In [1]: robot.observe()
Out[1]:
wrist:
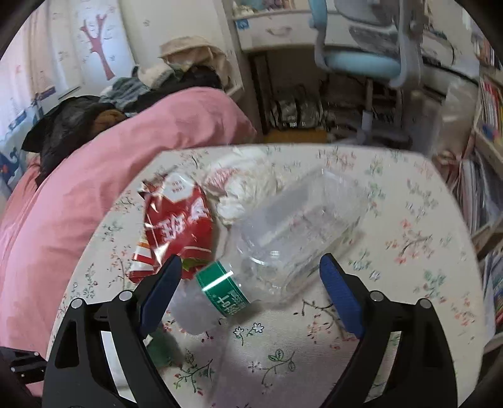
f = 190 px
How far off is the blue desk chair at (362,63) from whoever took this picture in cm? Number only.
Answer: 40.4
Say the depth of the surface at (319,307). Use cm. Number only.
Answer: 11.9
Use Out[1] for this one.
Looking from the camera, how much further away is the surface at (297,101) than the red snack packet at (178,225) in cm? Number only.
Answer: 94.4
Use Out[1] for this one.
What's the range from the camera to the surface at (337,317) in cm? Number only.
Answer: 11.1
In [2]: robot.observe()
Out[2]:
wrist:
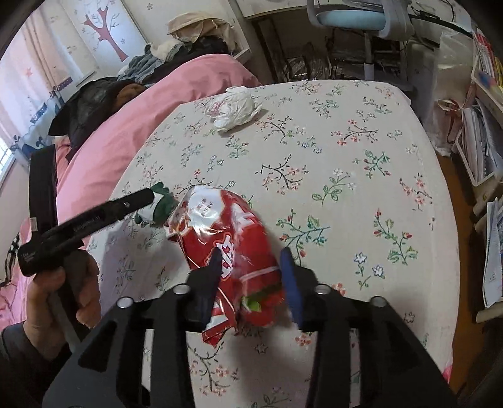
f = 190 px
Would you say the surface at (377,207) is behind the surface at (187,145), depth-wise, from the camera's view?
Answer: no
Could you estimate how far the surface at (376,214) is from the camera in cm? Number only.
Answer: 14.0
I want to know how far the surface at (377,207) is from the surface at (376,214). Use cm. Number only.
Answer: 0.7
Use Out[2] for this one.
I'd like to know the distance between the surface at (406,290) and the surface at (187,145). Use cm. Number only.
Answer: 34.2
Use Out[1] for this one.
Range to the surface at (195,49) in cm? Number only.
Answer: 63.4
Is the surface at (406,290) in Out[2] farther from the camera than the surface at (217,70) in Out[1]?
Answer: no
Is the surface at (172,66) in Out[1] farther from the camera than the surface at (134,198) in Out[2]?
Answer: yes
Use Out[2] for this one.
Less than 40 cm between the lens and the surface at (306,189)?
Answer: yes
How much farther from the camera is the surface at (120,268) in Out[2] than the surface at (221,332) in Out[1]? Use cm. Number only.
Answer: 8.5
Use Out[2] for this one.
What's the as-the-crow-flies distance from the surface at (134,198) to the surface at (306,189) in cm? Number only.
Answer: 17.0
